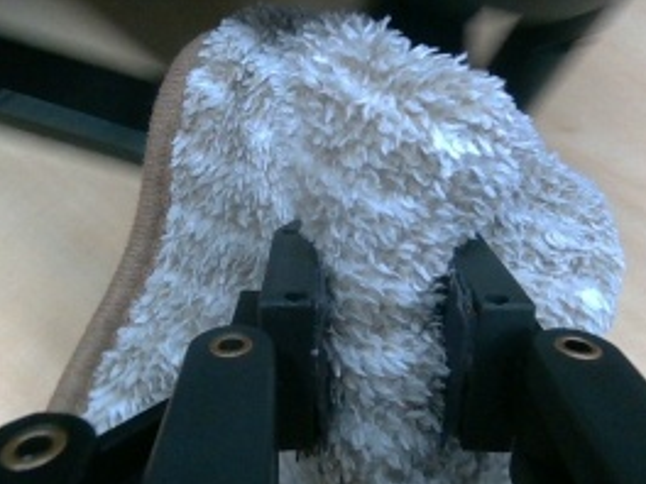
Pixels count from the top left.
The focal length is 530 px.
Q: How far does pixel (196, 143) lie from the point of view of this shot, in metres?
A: 0.112 metres
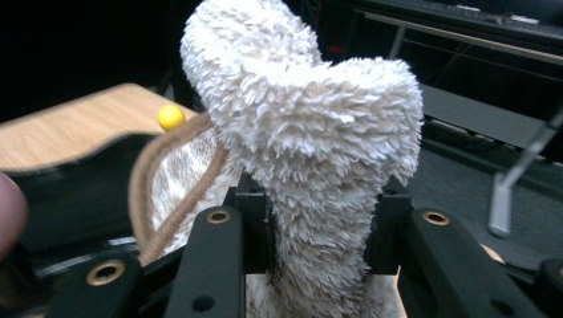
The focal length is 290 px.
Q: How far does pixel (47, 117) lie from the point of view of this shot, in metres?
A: 0.548 metres
